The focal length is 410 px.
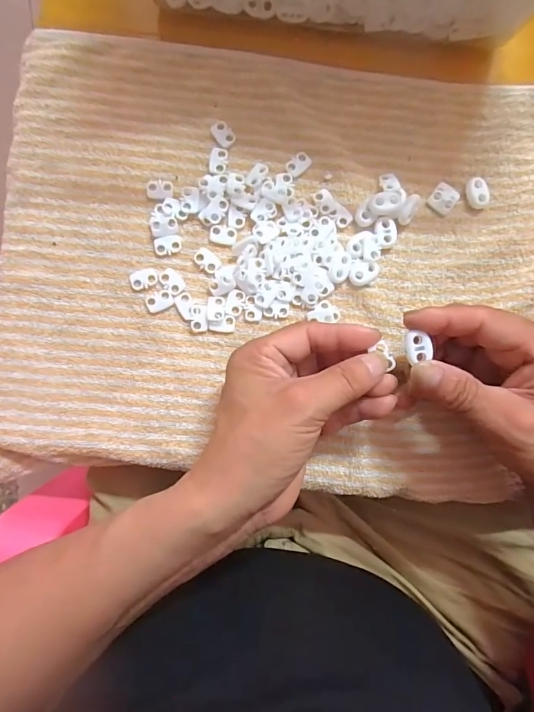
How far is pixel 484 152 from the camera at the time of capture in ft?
0.989

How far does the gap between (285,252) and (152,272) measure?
0.094 meters

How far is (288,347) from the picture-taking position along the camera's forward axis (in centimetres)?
24.4

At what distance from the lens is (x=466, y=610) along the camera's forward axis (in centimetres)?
33.4

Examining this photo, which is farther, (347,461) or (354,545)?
(354,545)

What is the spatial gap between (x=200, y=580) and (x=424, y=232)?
293 mm

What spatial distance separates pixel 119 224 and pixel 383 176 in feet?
0.627

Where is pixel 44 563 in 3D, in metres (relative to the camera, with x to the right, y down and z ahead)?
(-0.124, 0.115, 0.228)

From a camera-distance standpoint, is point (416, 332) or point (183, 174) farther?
point (183, 174)

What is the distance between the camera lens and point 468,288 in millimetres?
300

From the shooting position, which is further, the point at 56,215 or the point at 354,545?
the point at 354,545

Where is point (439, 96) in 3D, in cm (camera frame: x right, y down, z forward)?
(12.6, -19.0, 30.1)

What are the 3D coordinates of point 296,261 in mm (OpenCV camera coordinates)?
(20, -65, 286)

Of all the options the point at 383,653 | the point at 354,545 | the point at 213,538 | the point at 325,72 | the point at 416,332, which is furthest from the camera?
the point at 354,545

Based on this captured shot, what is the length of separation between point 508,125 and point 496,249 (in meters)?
0.094

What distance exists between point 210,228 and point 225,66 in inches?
4.60

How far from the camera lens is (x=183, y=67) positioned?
0.289 metres

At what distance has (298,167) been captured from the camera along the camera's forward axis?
0.294m

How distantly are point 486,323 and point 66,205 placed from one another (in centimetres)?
28.1

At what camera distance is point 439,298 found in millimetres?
299

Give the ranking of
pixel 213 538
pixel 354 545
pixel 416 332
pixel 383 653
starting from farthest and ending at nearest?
pixel 354 545 → pixel 383 653 → pixel 416 332 → pixel 213 538

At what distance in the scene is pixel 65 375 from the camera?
0.283 meters

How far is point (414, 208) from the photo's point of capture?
290mm
